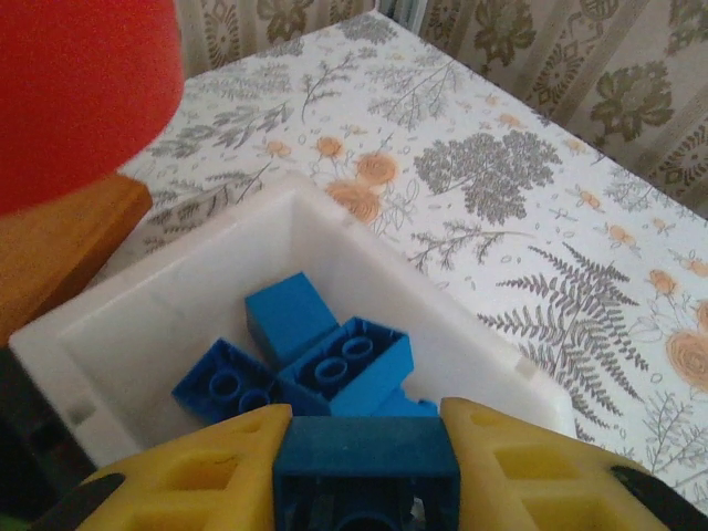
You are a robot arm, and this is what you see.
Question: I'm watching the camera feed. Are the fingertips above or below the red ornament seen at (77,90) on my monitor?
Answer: In the image, the fingertips are below the red ornament seen at (77,90).

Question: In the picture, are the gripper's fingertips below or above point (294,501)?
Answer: In the picture, the gripper's fingertips are above point (294,501).

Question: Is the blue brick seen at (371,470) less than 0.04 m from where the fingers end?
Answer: yes

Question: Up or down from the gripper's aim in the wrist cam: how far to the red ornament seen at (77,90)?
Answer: It's 0.068 m up.

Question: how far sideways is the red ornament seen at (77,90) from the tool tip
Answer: That's 0.041 m left.

